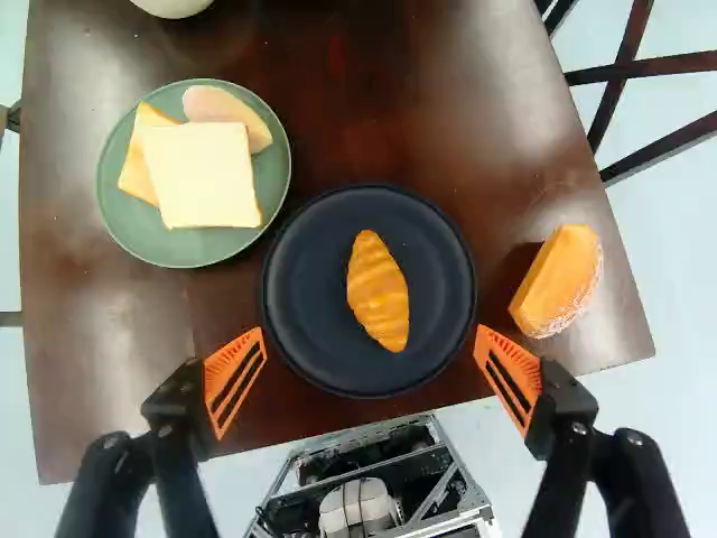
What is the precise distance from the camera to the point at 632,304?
33.1 centimetres

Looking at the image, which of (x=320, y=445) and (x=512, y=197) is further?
(x=320, y=445)

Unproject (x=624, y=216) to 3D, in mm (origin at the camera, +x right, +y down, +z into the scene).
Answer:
(1067, -265, 1092)

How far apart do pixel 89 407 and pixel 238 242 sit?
279 millimetres

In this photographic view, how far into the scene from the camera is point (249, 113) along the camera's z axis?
0.321 metres

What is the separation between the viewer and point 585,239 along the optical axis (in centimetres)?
28.7

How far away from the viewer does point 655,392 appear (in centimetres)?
101.2

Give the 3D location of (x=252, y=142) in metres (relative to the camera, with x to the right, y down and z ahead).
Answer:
(-0.145, -0.171, 0.330)

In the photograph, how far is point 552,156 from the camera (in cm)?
35.5

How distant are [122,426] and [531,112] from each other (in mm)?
670

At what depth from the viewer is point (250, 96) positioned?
35.2cm

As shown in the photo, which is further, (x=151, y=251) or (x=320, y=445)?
(x=320, y=445)

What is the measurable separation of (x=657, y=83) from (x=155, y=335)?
6.753ft

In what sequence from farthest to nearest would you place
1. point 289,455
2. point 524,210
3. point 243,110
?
point 289,455 > point 524,210 > point 243,110

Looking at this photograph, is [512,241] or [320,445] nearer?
[512,241]

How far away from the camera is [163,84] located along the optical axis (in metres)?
0.373

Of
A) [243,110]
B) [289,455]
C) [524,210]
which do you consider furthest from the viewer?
[289,455]

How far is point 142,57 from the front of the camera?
37.8 cm

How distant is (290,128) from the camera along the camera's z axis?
36.3 centimetres

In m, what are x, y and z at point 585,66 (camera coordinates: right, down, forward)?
(0.974, -0.963, 1.160)

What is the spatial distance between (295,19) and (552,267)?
489 mm

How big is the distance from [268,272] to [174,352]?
0.511 ft

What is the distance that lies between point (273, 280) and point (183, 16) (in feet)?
1.360
